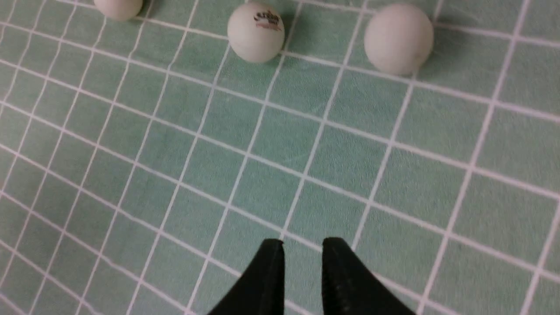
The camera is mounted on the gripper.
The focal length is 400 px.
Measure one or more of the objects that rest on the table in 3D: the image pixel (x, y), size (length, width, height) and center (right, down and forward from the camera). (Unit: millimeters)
- white ball: [398, 39]; [37, 36, 37]; [75, -69, 247] mm
- white ball: [256, 31]; [35, 33, 39]; [-13, -84, 286] mm

